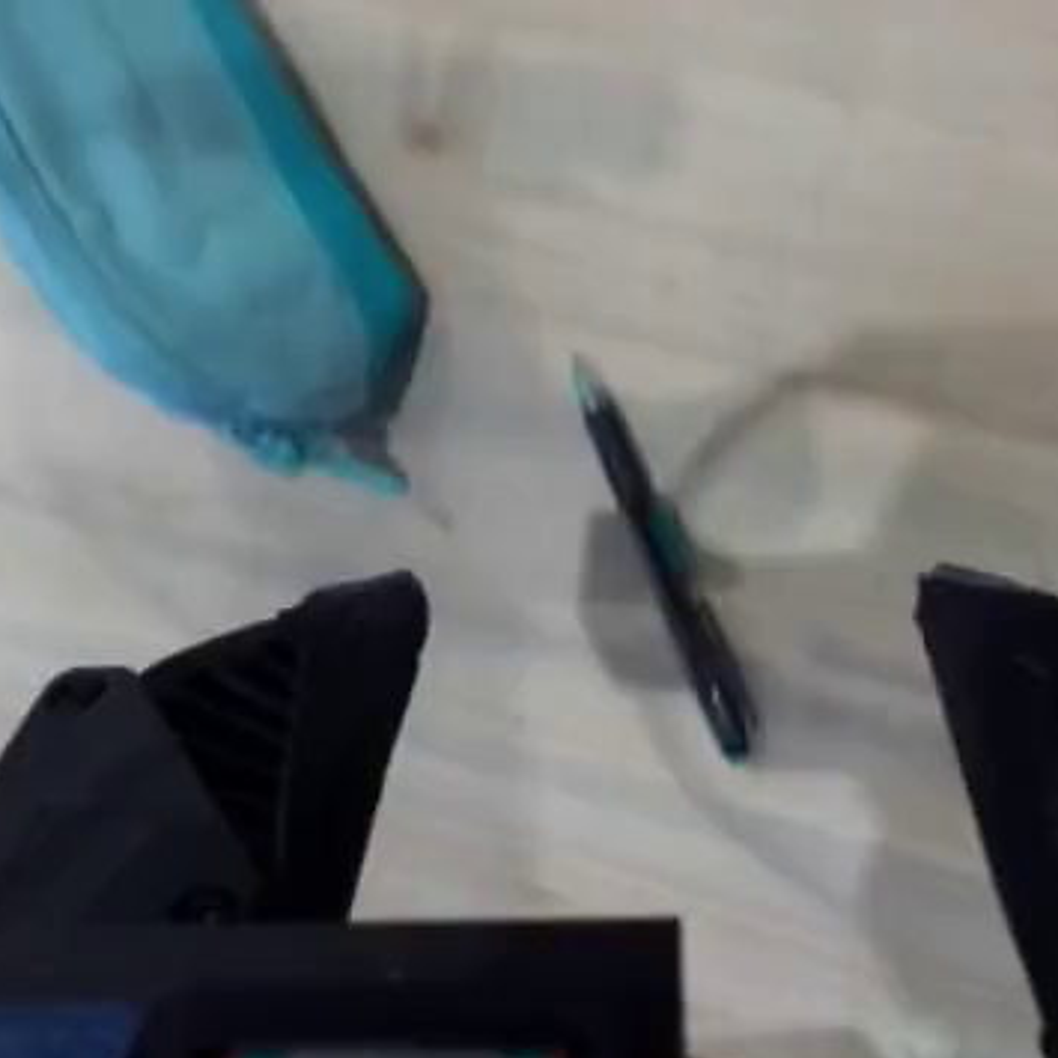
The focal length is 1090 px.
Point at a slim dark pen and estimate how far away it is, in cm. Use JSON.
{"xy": [713, 666], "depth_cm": 36.0}
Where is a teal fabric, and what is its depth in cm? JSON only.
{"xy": [195, 239], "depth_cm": 30.4}
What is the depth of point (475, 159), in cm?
36.0
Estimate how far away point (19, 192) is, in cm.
28.0
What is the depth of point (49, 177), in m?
0.28
